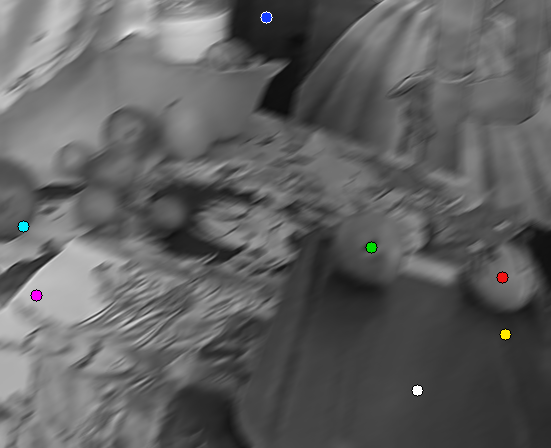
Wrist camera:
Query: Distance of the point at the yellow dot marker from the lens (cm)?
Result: That's 42.5 centimeters.
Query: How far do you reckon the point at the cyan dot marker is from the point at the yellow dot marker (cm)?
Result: About 34.3 centimeters, straight-line.
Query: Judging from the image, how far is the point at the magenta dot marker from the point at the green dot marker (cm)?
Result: About 22.2 centimeters.
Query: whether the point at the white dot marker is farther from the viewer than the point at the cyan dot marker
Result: No
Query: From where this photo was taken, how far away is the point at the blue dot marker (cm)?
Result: That's 101.7 centimeters.
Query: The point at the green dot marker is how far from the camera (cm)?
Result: Depth: 42.2 centimeters.
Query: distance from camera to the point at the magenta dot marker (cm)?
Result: Maybe 31.7 centimeters.
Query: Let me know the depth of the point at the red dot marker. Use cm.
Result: Looks like 43.7 centimeters.
